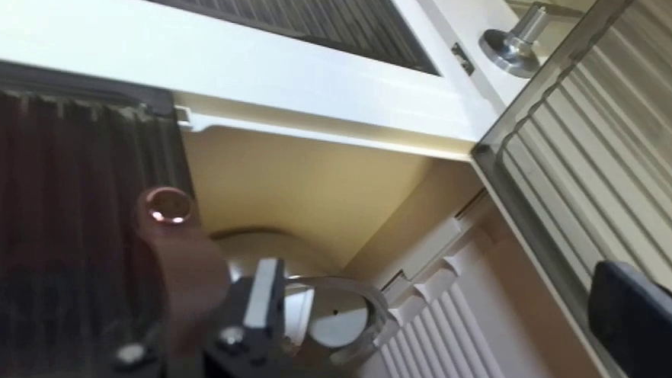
distance camera the spot at pixel (348, 134)
Answer in mm. Answer: It's about 294 mm away.
distance from camera to the spot at pixel (12, 59) (mm)? Answer: 205 mm or so.
What's the camera depth reading for the spot at pixel (457, 206) (mm)? Answer: It's 389 mm away.
